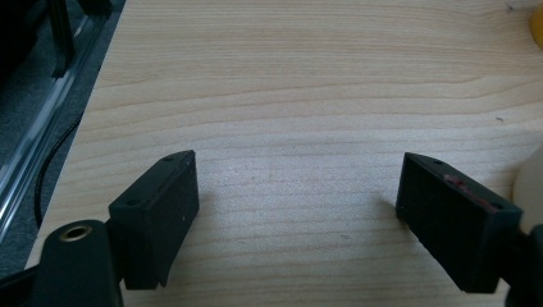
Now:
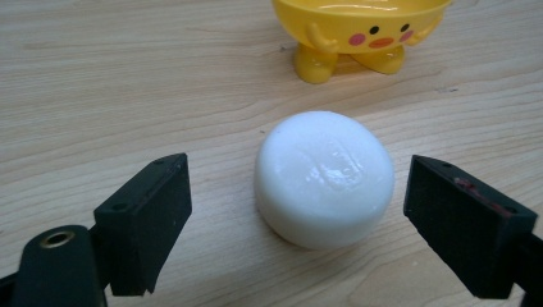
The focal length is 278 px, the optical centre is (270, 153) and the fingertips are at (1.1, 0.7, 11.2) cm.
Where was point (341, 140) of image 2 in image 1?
out of view
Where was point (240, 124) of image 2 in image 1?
[465, 103]
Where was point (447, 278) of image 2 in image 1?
out of view
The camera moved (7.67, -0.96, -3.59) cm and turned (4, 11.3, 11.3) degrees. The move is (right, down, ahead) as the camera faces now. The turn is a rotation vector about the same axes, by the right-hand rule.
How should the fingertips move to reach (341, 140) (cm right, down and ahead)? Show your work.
Match in image 1: out of view, so can't triangulate
Depth by eye ≈ 12.8 cm
Right of the camera = (x - centre x) · depth / focal length = (341 - 270) · 12.8 / 278 = 3.3 cm
Down from the camera = (y - centre y) · depth / focal length = (140 - 153) · 12.8 / 278 = -0.6 cm
Offset = (right, down, depth) - fingertips = (3.3, -0.6, 12.8) - (1.1, 0.7, 11.2) = (2.2, -1.3, 1.6) cm
Is that point where the fingertips would close? no
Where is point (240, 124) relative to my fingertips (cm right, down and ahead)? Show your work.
Match in image 1: (465, 103)
Lens distortion: small
Without the rotation = (465, 103) rotated by (-4, -11.3, -11.3) degrees = (381, 99)
Parallax in x = 381 - 240 = 141 px
Pixels from centre = 381 - 270 = 111 px
Depth = (focal length · move right - pixels from centre · move ahead) / parallax = (278 · 7.67 - 111 · (-3.59)) / 141 = (2132.26 - (-398.49)) / 141 = 2530.75 / 141 = 17.9 cm
Right of the camera = (x - centre x) · depth / focal length = (240 - 270) · 17.9 / 278 = -1.9 cm
Down from the camera = (y - centre y) · depth / focal length = (124 - 153) · 17.9 / 278 = -1.9 cm
Offset = (right, down, depth) - fingertips = (-1.9, -1.9, 17.9) - (1.1, 0.7, 11.2) = (-3.0, -2.6, 6.7) cm
Is that point where the fingertips would close? no
